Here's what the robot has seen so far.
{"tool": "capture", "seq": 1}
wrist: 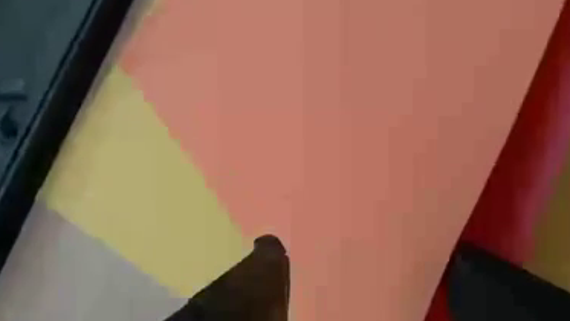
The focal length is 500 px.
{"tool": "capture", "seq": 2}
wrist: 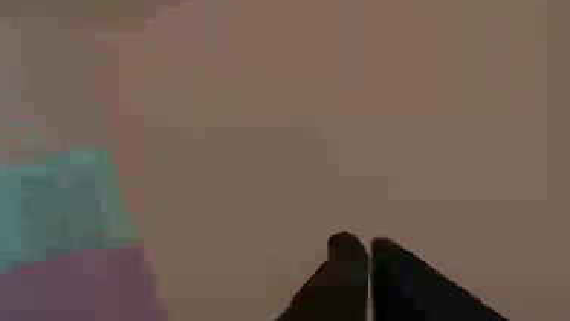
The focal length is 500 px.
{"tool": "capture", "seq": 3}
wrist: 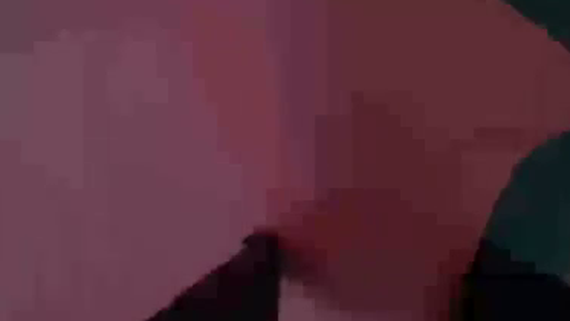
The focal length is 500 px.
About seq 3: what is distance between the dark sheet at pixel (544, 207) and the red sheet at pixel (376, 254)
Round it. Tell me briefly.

Around 4 centimetres, point to point.

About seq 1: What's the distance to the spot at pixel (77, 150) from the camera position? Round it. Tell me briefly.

Roughly 34 centimetres from the viewpoint.

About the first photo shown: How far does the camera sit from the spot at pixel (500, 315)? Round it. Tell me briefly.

It's about 8 centimetres away.

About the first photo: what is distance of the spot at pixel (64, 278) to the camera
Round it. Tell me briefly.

Estimated at 29 centimetres.

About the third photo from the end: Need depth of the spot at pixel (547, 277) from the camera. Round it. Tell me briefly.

Close to 15 centimetres.

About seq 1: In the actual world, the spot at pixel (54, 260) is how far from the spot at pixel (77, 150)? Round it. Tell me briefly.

They're about 8 centimetres apart.

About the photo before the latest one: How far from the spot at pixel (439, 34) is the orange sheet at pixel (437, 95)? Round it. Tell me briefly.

Close to 2 centimetres.

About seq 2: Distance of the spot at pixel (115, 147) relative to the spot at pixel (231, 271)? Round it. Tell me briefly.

Roughly 5 centimetres.

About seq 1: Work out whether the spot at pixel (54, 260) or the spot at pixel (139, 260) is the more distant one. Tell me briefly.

The spot at pixel (54, 260) sits farther back.

